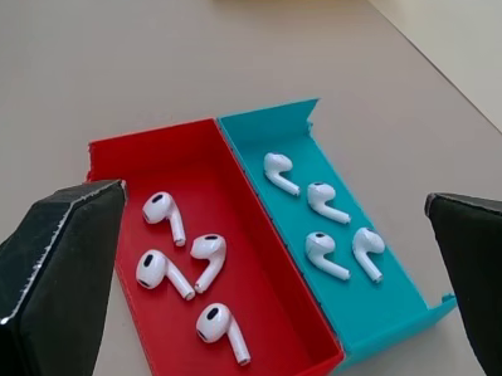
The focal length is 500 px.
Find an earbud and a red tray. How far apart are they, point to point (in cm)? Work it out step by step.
Earbud: at (159, 208), depth ≈ 26.8 cm
Red tray: at (186, 160), depth ≈ 30.0 cm
Gap in the image plane ≈ 2.9 cm
Depth gap = 30.0 − 26.8 = 3.2 cm
Total distance = √(gap in the image plane² + depth gap²) = √(2.9² + 3.2²) = 4.3 cm
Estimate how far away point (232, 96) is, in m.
0.347
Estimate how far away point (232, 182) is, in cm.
28.3
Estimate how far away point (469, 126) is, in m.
0.374
